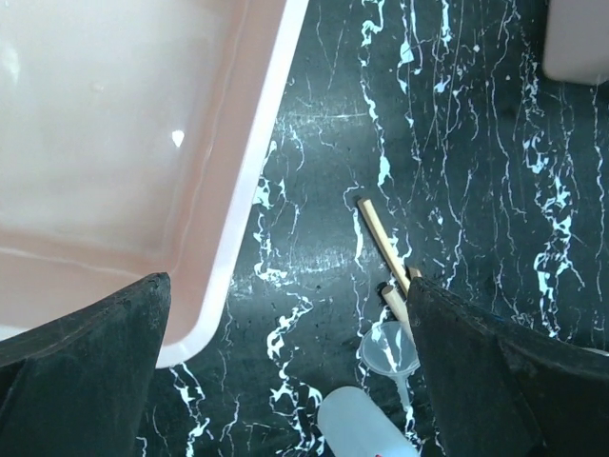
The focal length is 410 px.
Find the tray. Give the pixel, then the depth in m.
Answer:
[88, 143], 0.309 m

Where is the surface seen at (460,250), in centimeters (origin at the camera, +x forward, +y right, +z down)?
(44.0, 16.5, 2.4)

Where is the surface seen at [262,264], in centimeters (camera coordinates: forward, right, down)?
(37.1, -3.8, 3.2)

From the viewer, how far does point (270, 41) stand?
214 millimetres

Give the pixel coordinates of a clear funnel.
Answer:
(390, 347)

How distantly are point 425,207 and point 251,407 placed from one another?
0.851 feet

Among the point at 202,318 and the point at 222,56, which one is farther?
the point at 222,56

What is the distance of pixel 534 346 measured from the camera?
0.08m

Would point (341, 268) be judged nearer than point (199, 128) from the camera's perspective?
No

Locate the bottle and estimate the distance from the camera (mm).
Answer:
(363, 428), 353 mm

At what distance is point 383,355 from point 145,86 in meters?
0.34

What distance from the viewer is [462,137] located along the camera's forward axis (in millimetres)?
420

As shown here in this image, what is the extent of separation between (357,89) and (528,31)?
20.5 centimetres

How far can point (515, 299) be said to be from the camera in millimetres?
475

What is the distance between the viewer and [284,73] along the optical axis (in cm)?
20.9

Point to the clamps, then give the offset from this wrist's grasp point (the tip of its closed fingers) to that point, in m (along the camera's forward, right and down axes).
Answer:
[383,238], offset (0.245, 0.081, -0.010)

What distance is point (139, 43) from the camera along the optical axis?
31.1 centimetres

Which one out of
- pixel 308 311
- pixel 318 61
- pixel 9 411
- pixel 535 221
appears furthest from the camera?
pixel 535 221

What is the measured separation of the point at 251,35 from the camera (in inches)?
10.52

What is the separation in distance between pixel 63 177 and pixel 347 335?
11.36 inches

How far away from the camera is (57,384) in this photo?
7.6cm
